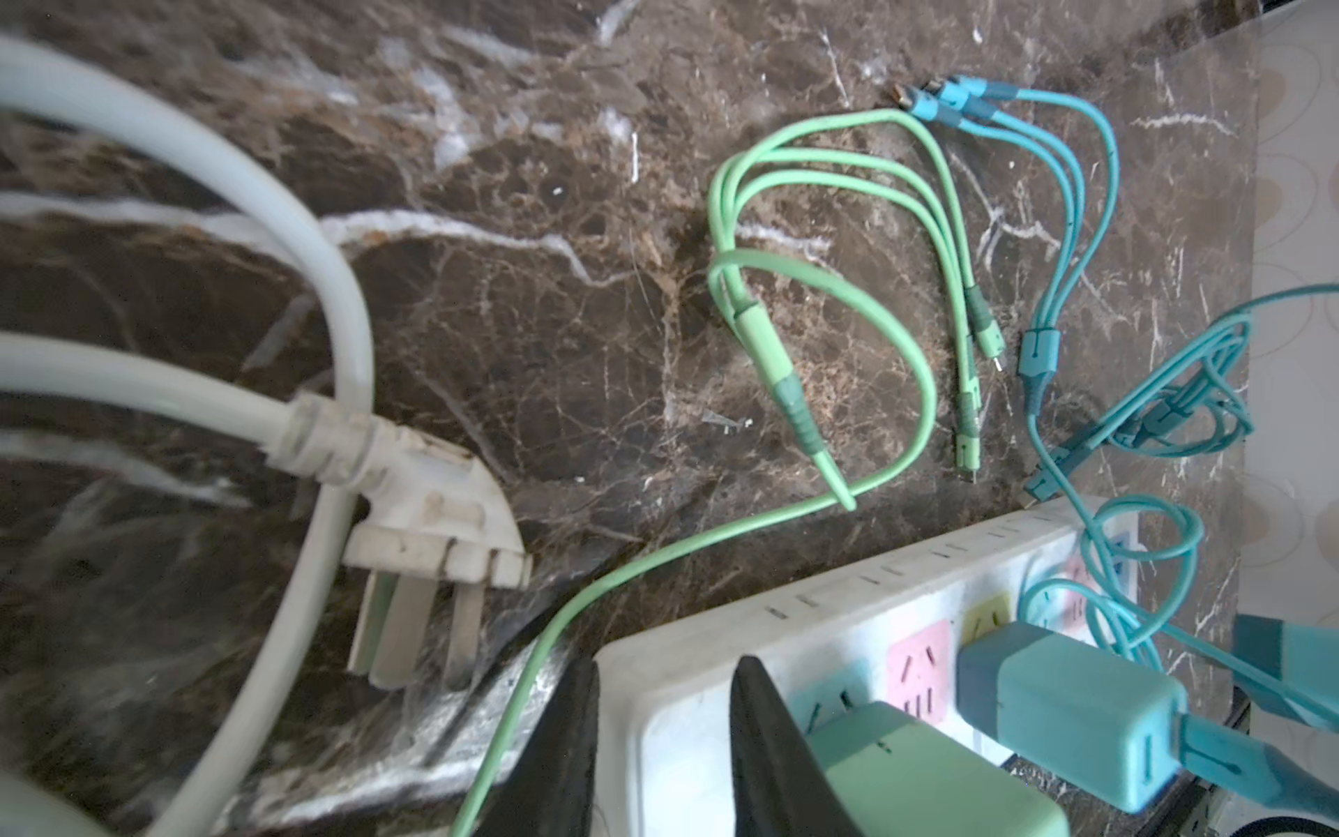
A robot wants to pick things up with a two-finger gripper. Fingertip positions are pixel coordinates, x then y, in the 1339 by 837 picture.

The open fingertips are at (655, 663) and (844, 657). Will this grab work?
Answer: No

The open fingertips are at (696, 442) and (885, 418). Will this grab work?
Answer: Yes

